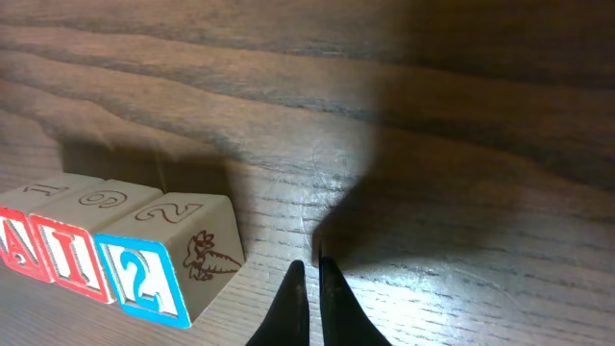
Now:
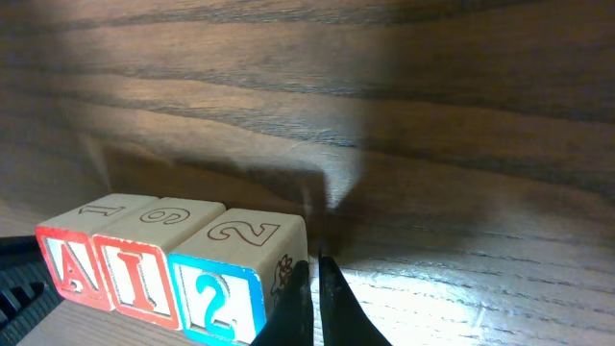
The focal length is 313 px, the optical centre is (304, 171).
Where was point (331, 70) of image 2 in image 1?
[278, 26]
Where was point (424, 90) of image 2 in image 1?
[369, 49]
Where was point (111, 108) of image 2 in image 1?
[66, 63]
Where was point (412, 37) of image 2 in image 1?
out of view
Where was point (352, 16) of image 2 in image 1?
out of view
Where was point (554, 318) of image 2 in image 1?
[491, 287]
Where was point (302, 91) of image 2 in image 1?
[250, 48]
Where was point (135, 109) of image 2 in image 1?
[90, 65]
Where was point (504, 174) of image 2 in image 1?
[448, 140]
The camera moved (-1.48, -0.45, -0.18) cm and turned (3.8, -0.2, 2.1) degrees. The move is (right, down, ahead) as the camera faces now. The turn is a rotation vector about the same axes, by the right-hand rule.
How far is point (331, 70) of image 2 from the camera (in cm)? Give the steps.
Match in image 1: (278, 26)
Lens distortion: small
Without the rotation = (278, 26) rotated by (-3.8, 0.2, -2.1) degrees = (275, 52)
Parallax in x = 275 − 331 = -56 px
Pixels from centre = 275 − 304 = -29 px
Depth = (focal length × move right − pixels from centre × move ahead) / parallax = (313 × (-1.48) − (-29) × (-0.18)) / (-56) = (-463.24 − 5.22) / (-56) = -468.46 / (-56) = 8.4 cm
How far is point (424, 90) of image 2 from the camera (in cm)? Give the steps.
Match in image 1: (369, 49)
Lens distortion: small
Without the rotation = (369, 49) rotated by (-3.8, 0.2, -2.1) degrees = (365, 70)
Parallax in x = 365 − 424 = -59 px
Pixels from centre = 365 − 304 = 61 px
Depth = (focal length × move right − pixels from centre × move ahead) / parallax = (313 × (-1.48) − 61 × (-0.18)) / (-59) = (-463.24 − (-10.98)) / (-59) = -452.26 / (-59) = 7.7 cm
